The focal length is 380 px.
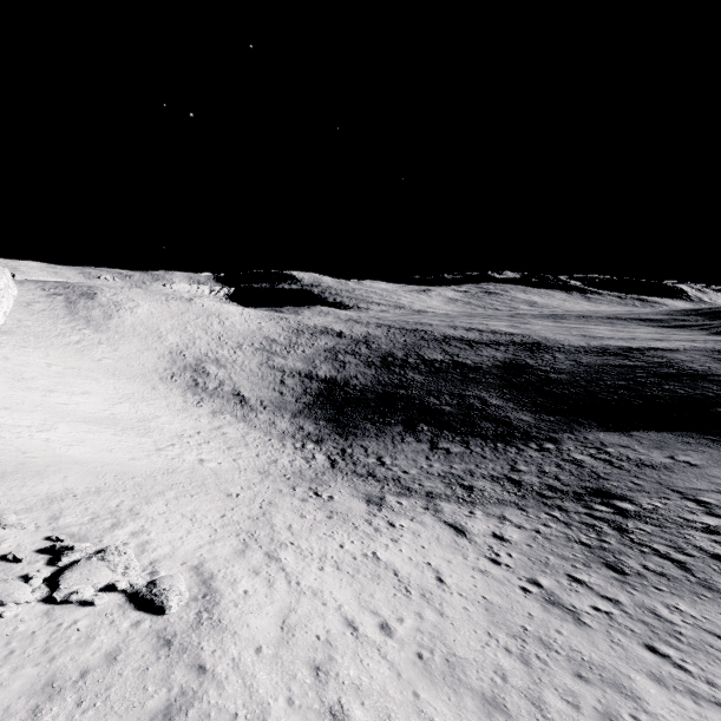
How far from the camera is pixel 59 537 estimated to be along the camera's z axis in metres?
13.1

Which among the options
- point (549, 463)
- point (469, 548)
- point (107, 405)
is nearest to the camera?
point (469, 548)

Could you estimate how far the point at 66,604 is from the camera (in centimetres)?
984

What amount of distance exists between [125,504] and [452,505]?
58.7 ft

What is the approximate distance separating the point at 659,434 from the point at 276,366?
168ft

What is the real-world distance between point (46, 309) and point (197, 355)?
22.4 meters

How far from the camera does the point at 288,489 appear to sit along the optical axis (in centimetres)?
2638

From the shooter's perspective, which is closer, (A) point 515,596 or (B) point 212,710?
(B) point 212,710

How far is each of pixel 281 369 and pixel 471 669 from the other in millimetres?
56401

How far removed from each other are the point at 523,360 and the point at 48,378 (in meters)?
65.8

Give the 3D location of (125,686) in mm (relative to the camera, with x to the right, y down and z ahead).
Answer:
(-4836, 6706, 7659)

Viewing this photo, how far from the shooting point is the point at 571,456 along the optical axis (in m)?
31.5

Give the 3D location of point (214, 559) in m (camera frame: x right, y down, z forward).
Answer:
(-5.49, 7.48, 14.01)

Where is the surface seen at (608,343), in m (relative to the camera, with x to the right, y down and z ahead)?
(49.71, -3.17, 76.74)

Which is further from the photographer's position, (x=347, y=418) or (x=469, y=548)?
(x=347, y=418)

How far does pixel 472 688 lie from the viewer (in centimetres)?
890

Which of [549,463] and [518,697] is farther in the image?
[549,463]

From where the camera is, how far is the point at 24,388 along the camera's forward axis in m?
30.1

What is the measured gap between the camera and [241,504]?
21693 millimetres

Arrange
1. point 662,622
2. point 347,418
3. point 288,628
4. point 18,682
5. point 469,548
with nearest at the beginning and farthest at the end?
point 18,682, point 288,628, point 662,622, point 469,548, point 347,418

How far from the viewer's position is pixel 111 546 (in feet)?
41.6

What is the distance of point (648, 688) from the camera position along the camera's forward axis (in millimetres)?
9207

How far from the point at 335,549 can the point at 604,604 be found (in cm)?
1006
